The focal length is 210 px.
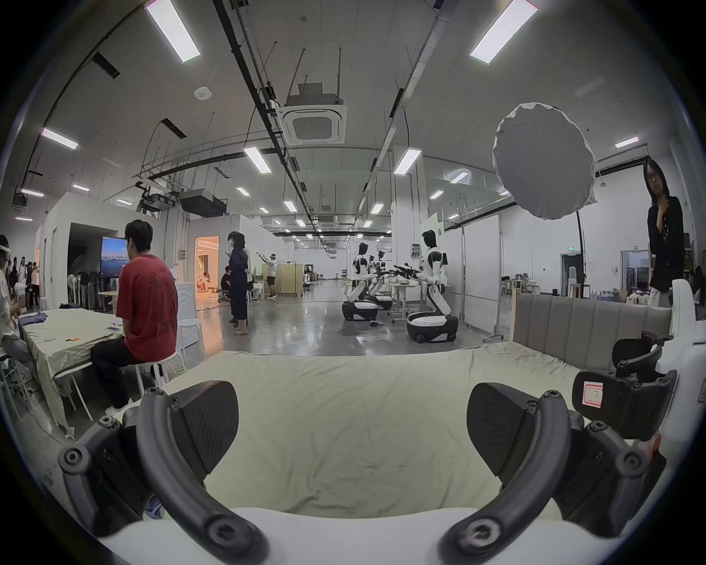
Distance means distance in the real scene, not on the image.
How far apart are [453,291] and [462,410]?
3.623 metres

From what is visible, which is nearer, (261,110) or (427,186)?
(261,110)

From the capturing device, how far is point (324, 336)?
10.577 ft

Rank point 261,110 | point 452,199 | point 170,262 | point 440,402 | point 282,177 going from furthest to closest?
1. point 452,199
2. point 282,177
3. point 170,262
4. point 261,110
5. point 440,402

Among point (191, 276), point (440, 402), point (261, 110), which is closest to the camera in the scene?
point (440, 402)

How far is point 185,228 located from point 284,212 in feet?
14.069

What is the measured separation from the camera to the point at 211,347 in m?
2.326

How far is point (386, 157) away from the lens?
6524 millimetres

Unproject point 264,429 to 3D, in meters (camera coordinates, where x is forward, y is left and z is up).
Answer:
(0.492, 0.265, -0.439)

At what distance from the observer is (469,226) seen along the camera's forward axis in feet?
10.530

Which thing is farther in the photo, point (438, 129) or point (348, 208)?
point (348, 208)

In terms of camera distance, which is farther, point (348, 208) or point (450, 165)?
point (348, 208)

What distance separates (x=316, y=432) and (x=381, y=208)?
314.72 inches

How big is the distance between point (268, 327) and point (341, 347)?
1.693m

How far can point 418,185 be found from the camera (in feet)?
20.631

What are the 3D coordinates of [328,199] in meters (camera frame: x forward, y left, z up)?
(8.981, 1.142, 3.833)

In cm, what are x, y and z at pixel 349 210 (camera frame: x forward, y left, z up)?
(917.7, 17.3, 334.4)

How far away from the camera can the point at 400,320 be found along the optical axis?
13.577 feet

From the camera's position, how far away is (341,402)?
680 millimetres

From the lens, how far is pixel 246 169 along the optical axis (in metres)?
6.765

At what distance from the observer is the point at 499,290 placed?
2501 millimetres

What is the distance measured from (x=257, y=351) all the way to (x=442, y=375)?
227.9 cm

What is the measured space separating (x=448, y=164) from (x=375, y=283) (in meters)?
5.712
